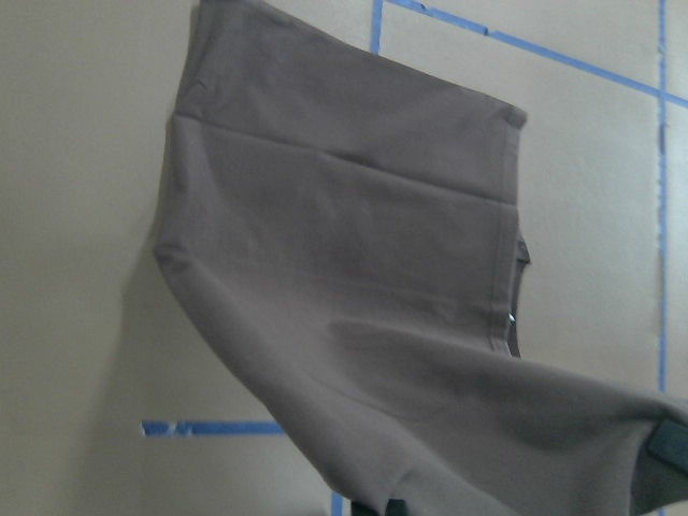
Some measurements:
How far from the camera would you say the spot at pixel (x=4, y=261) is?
~34.7 centimetres

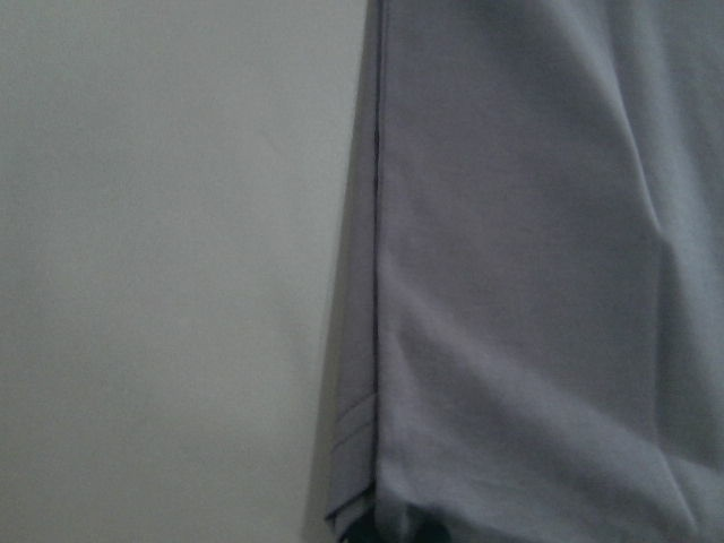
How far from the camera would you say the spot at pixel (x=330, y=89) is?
~19.6 centimetres

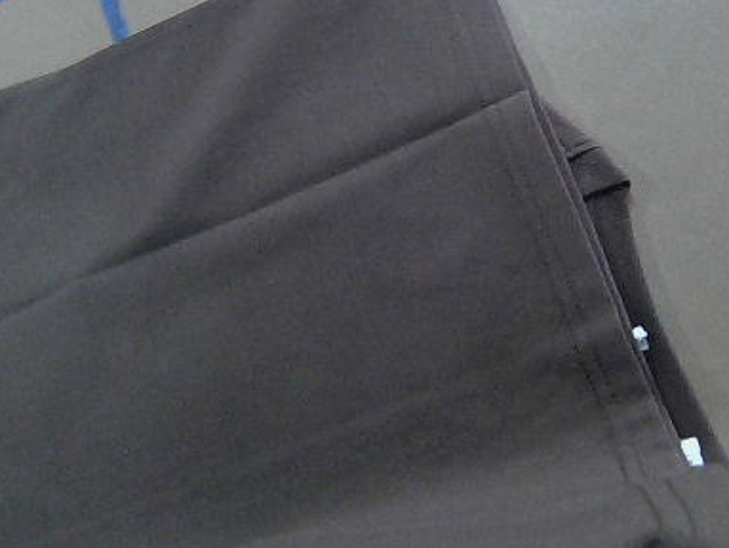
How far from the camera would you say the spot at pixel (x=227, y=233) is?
~40.4 centimetres

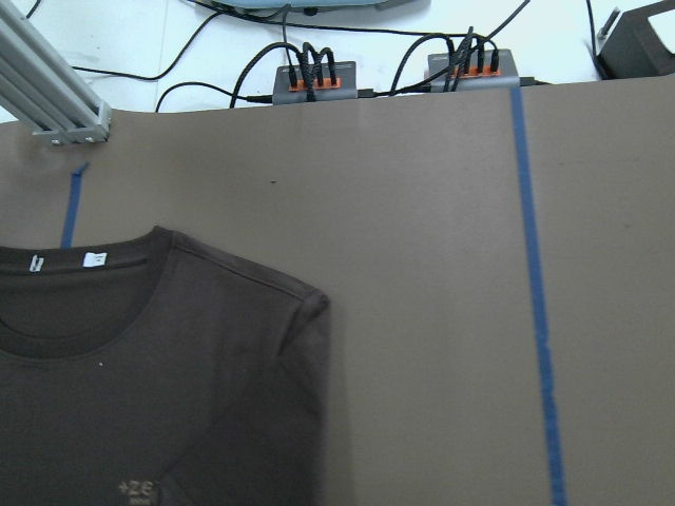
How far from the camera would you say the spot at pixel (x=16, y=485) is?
~37.4 centimetres

